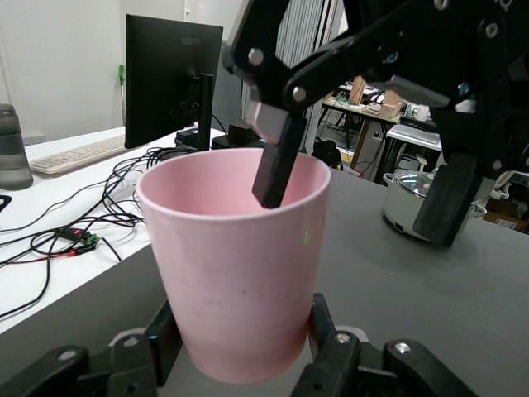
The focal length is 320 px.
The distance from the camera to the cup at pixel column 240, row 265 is 0.095 metres.
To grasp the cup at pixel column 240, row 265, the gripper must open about 0.059 metres.
